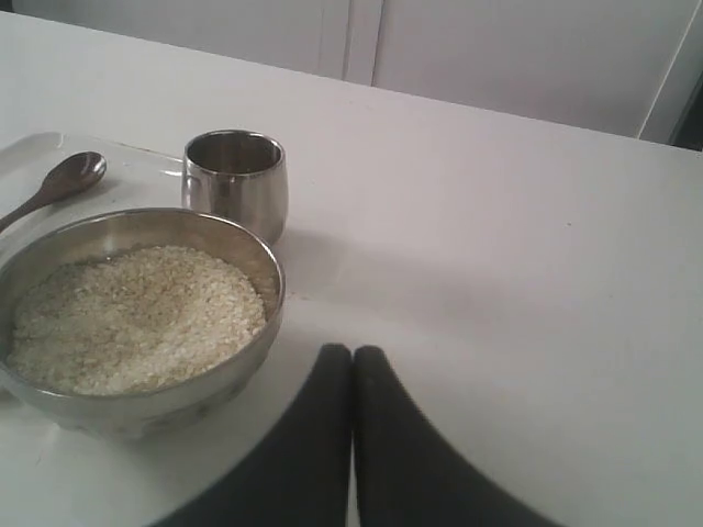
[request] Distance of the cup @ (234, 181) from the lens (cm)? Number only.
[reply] 36.3
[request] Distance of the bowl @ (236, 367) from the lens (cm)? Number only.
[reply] 26.0
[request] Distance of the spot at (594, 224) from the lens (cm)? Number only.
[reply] 52.5
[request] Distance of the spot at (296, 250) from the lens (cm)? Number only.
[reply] 43.5
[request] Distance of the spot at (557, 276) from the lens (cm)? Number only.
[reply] 44.9
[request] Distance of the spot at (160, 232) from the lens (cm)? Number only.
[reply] 34.1
